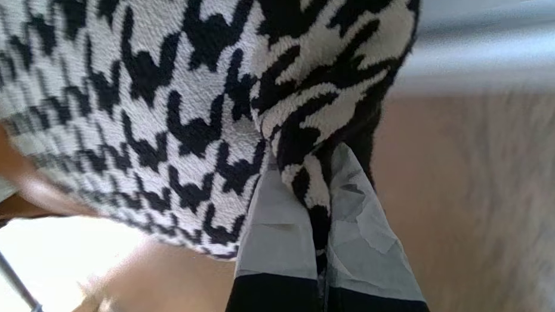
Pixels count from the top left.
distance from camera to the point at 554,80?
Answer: 238 mm
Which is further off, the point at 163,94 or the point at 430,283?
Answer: The point at 430,283
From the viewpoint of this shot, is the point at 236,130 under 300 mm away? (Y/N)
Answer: Y
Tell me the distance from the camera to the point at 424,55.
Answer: 277 mm
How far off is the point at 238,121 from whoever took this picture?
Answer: 150 mm
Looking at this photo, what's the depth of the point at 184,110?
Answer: 160 mm
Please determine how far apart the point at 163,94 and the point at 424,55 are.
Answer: 196 mm
